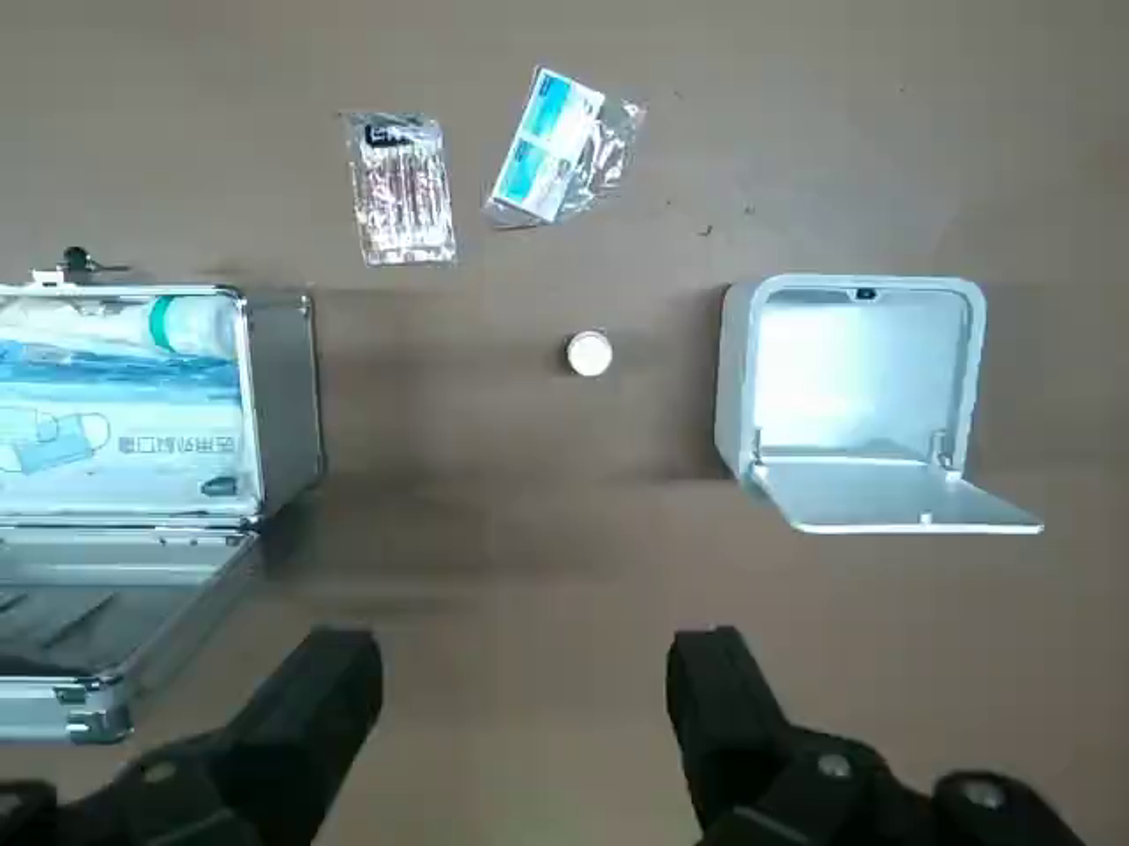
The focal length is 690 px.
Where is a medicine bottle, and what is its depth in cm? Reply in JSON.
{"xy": [591, 355], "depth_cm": 49.4}
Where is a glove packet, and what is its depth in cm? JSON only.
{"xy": [561, 145], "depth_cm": 51.8}
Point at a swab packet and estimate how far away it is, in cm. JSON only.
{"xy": [401, 185], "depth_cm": 52.6}
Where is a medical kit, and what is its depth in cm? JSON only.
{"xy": [283, 406], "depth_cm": 49.0}
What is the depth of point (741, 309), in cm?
47.8
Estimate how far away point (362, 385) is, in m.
0.560
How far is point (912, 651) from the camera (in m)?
0.601
